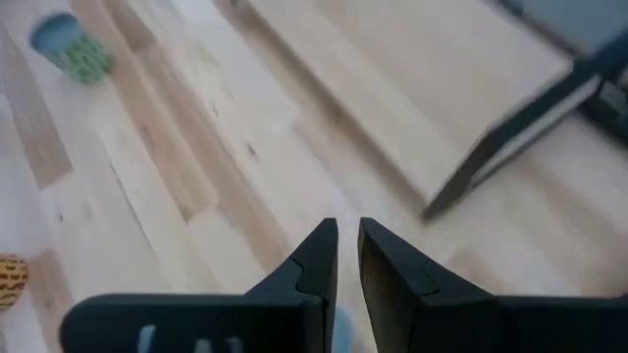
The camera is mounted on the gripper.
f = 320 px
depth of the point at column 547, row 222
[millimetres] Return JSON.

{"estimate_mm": 300}

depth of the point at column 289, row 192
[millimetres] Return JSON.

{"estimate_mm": 343}

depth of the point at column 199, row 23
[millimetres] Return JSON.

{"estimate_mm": 447}

